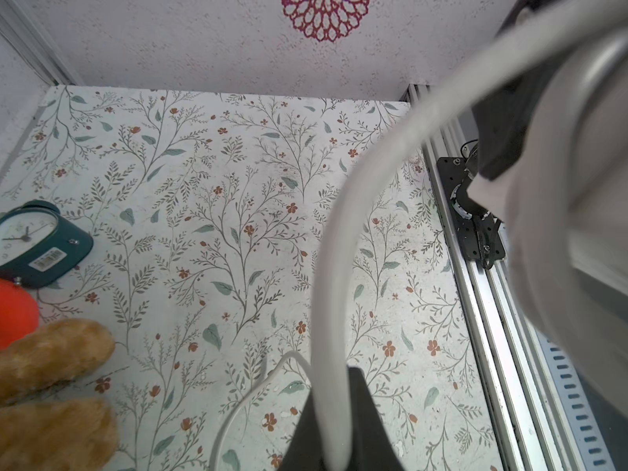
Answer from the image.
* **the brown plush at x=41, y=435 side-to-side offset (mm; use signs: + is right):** -275
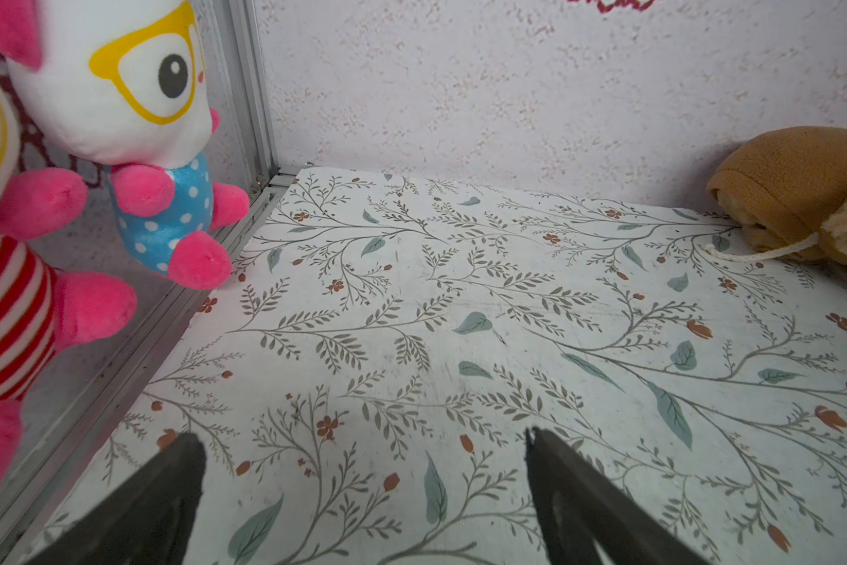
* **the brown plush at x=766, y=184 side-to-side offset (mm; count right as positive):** 351
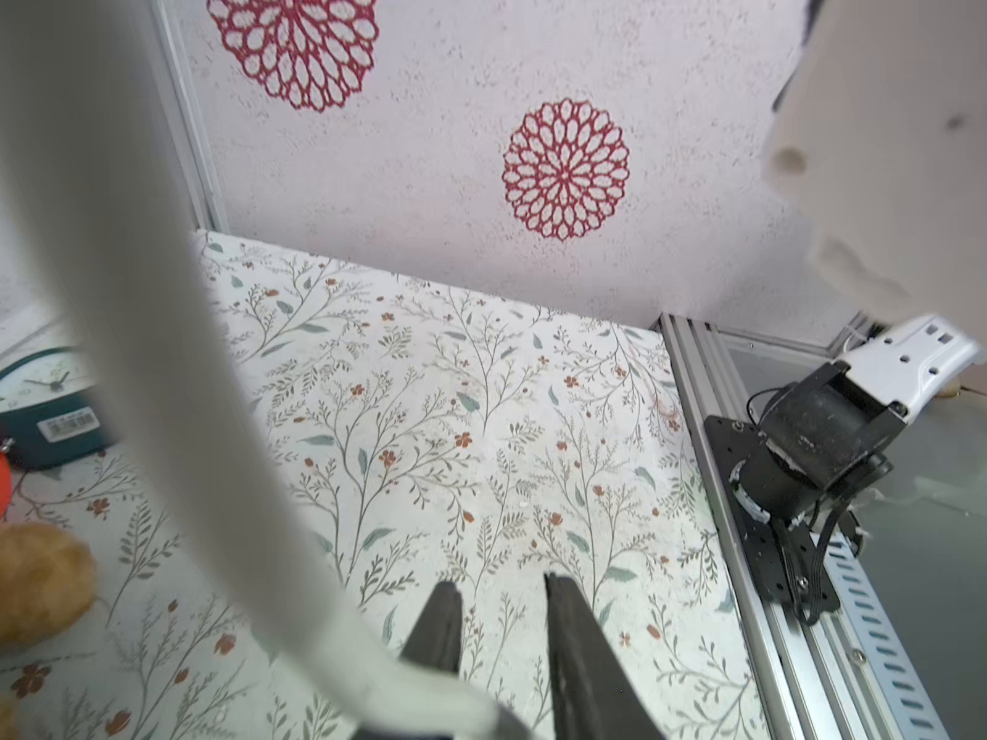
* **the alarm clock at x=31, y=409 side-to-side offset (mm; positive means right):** -347
